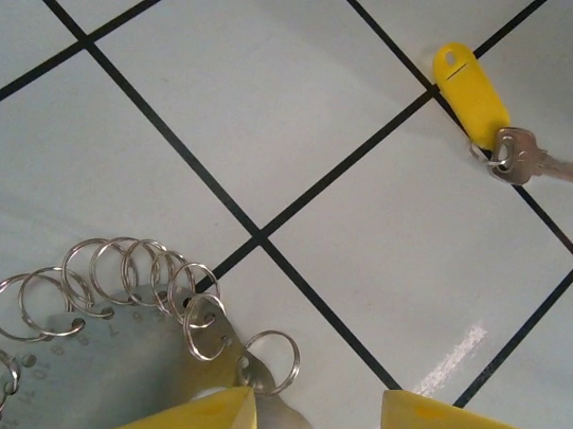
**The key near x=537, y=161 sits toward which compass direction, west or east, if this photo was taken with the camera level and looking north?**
east

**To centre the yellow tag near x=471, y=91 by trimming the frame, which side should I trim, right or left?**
left

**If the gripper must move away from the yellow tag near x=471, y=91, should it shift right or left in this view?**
left

